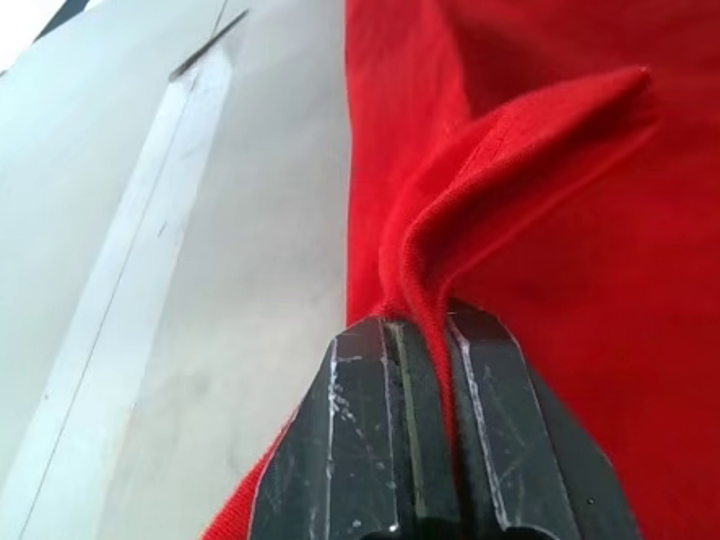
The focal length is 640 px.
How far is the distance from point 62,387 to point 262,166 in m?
0.12

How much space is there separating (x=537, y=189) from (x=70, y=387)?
0.20 m

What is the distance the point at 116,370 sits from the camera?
0.23 m

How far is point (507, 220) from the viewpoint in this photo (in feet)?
0.32

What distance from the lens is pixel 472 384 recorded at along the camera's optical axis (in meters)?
0.07

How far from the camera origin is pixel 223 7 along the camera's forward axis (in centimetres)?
43.1

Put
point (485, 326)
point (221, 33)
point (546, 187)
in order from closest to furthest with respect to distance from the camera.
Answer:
1. point (485, 326)
2. point (546, 187)
3. point (221, 33)

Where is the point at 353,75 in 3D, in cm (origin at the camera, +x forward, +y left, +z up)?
(21.7, 0.2, 6.5)

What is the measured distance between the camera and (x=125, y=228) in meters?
0.29

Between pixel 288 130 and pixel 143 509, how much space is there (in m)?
0.16

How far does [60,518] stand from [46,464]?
0.03 meters

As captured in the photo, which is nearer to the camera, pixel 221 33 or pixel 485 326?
pixel 485 326

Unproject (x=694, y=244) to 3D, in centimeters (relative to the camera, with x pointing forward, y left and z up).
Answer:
(12.2, -6.4, 0.5)

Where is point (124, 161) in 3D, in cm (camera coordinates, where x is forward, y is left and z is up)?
(34.8, 12.8, 5.9)

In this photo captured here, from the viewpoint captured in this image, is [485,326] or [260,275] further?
[260,275]

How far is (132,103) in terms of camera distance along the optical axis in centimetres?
40.6

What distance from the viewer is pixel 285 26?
0.35 m

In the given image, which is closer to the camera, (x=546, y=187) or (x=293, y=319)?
(x=546, y=187)

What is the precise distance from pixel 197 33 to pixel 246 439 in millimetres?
333

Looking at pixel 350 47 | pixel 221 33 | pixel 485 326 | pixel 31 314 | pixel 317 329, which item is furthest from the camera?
pixel 221 33

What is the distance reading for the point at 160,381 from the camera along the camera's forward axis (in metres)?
0.21

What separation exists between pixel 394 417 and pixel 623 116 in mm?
73

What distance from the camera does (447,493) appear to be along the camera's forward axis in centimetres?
5.8
